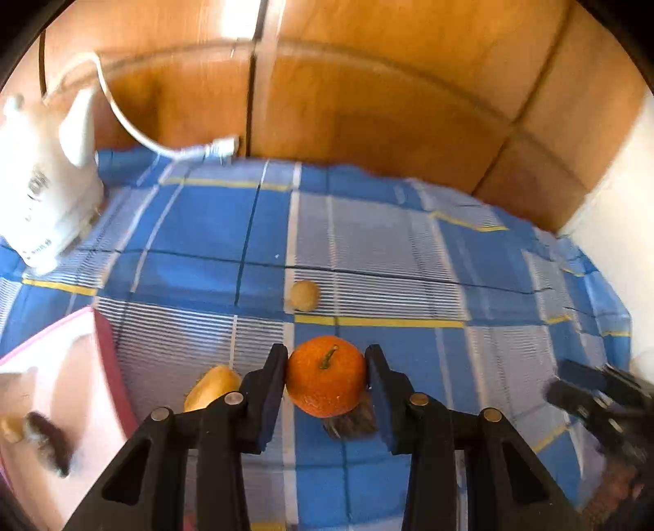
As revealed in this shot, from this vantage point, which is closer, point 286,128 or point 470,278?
point 470,278

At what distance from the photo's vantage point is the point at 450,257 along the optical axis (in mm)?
266

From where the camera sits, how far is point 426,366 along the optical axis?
0.19 metres

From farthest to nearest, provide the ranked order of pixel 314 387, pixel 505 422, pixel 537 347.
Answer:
1. pixel 537 347
2. pixel 314 387
3. pixel 505 422

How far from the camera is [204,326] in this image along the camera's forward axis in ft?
0.55

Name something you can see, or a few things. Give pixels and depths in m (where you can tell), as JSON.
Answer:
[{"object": "yellow fruit", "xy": [213, 388], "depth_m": 0.123}, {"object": "white kettle", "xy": [41, 192]}, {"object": "pink-rimmed tray", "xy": [106, 347]}, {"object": "dark fruit", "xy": [49, 445]}, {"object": "small tan fruit", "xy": [305, 295], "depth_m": 0.183}]

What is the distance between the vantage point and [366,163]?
0.34 metres

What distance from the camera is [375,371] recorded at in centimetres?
9.2

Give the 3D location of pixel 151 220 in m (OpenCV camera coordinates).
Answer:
(-0.176, -0.065, 0.204)

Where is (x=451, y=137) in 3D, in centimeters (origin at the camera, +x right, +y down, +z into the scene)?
(18.6, -21.9, 29.1)

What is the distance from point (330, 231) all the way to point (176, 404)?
0.665ft

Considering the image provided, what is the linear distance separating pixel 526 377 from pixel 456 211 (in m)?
0.25

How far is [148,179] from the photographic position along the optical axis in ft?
0.80

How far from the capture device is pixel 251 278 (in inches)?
7.78

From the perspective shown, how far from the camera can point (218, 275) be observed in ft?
0.63

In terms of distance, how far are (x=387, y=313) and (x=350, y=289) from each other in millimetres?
38

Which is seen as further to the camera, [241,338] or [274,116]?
[274,116]

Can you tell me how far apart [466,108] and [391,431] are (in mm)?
390
